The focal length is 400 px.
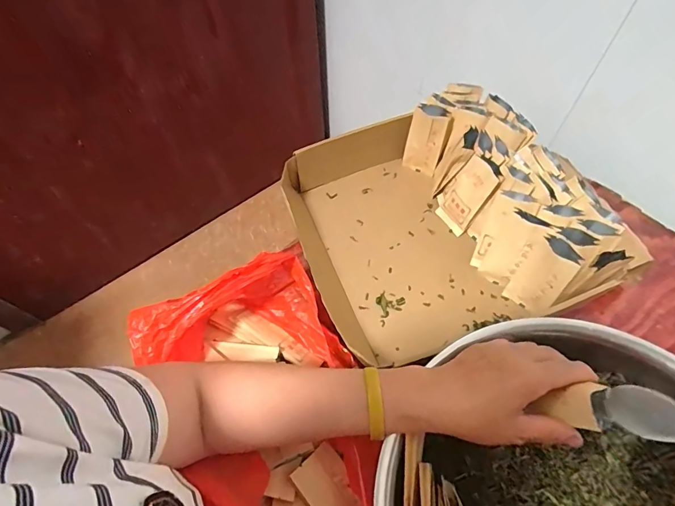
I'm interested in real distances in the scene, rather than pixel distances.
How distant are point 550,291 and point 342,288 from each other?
242 millimetres

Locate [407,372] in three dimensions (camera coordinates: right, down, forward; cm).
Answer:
(5.9, 10.1, 33.7)

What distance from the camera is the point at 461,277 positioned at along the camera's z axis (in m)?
0.526

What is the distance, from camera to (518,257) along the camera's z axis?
472 mm

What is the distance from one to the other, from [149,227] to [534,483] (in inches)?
42.84

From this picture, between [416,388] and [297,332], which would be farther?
[297,332]

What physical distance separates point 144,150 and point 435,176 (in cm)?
74.5

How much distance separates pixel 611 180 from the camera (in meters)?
0.668

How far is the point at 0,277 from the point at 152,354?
91.6 centimetres

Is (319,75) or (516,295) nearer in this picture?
(516,295)

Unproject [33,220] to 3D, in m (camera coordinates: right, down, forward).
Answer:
(-0.748, -0.080, 0.946)

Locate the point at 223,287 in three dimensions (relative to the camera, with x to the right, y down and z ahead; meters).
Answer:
(-0.114, 0.035, 0.392)

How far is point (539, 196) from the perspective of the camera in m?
0.475

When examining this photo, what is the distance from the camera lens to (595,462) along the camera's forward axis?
1.191 ft

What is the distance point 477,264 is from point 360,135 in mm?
240

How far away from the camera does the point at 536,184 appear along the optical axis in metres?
0.485

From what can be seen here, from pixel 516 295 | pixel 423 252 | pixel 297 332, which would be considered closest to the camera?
pixel 297 332

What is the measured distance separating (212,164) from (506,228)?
2.844 ft

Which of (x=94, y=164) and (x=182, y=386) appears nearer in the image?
(x=182, y=386)

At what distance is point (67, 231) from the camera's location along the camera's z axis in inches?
39.63

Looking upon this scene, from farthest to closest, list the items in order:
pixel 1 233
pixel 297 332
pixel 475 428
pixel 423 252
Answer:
pixel 1 233
pixel 423 252
pixel 297 332
pixel 475 428

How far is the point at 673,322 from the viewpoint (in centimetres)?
48.7

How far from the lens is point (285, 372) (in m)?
0.355
